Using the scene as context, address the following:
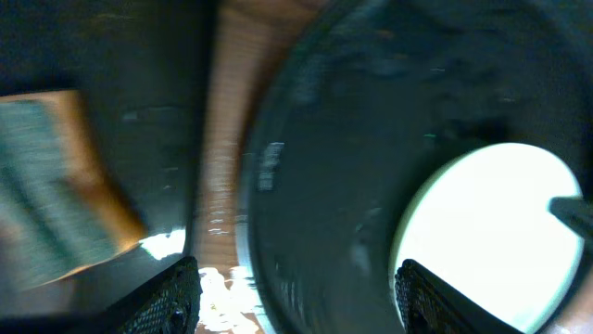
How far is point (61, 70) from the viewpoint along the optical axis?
6.15 inches

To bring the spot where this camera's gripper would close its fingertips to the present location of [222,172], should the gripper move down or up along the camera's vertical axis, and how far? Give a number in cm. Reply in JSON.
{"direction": "up", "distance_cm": 3.1}

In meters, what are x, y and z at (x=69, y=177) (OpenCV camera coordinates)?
(-0.126, 0.005, 0.163)

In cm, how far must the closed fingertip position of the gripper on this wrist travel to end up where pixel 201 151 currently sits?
11.5

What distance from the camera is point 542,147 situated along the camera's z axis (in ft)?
0.872

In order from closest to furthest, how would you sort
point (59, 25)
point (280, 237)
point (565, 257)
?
point (59, 25) < point (280, 237) < point (565, 257)

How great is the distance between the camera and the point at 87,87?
16.1 cm

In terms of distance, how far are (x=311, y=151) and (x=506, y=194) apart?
0.597ft

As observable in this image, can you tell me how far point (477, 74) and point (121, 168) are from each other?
25.8 cm

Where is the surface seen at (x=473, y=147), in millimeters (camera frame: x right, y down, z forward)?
(142, -17, 244)

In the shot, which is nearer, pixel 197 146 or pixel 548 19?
pixel 197 146

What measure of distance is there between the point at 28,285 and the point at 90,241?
0.043 meters

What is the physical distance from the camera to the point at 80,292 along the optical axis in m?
0.179

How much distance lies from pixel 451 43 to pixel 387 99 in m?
0.066

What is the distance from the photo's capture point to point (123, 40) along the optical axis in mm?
162

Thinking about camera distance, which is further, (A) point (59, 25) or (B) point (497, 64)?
(B) point (497, 64)

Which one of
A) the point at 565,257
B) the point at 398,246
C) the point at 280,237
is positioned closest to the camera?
the point at 280,237

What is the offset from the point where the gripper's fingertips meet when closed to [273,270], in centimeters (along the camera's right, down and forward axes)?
(-1.7, 3.9, 11.7)

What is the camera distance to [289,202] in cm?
20.7

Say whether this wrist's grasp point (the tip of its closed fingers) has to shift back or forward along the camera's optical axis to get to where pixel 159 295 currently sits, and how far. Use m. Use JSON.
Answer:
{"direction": "back", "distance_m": 0.024}

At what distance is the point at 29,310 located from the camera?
0.566ft

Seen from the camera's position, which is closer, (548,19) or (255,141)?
(255,141)

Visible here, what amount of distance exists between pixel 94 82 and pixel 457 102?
0.798 feet

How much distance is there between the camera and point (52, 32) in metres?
0.152

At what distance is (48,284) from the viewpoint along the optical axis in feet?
0.568

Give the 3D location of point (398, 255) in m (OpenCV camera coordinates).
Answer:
(0.079, 0.070, 0.238)

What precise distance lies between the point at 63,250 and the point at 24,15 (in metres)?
0.125
